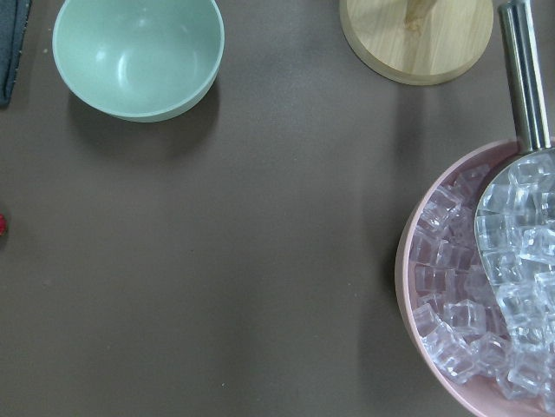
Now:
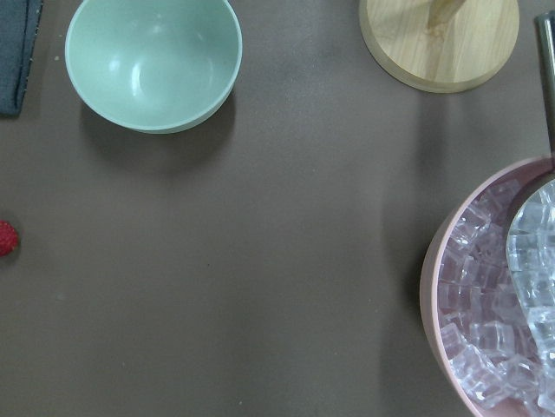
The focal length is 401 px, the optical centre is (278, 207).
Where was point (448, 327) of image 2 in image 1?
[423, 307]
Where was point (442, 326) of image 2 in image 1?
[417, 306]
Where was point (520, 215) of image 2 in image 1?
[489, 196]
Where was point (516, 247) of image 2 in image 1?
[486, 228]
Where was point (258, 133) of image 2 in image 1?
[242, 123]
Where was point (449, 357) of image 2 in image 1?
[422, 334]
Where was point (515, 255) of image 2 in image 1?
[485, 236]
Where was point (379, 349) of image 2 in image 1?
[358, 332]
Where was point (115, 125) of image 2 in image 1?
[102, 115]
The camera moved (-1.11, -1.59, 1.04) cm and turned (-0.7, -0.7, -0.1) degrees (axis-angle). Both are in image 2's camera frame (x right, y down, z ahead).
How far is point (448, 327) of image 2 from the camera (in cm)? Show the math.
In image 1: (423, 307)
Lens distortion: small
With the camera's turn undone = (423, 307) rotated by (0.7, 0.7, 0.1) degrees = (428, 303)
Shift in y = 303 - 327 = -24 px
Pixels from centre = 303 - 207 = 96 px
Depth = (focal length * move down - pixels from centre * move ahead) / shift = (401 * (-1.59) - 96 * 1.04) / (-24) = (-637.59 - 99.84) / (-24) = -737.43 / (-24) = 30.7 cm
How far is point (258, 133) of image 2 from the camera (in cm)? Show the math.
In image 1: (242, 123)
Lens distortion: small
With the camera's turn undone = (242, 123) rotated by (0.7, 0.7, 0.1) degrees = (247, 118)
Shift in y = 118 - 133 = -15 px
Pixels from centre = 118 - 207 = -89 px
Depth = (focal length * move down - pixels from centre * move ahead) / shift = (401 * (-1.59) - (-89) * 1.04) / (-15) = (-637.59 - (-92.56)) / (-15) = -545.03 / (-15) = 36.3 cm
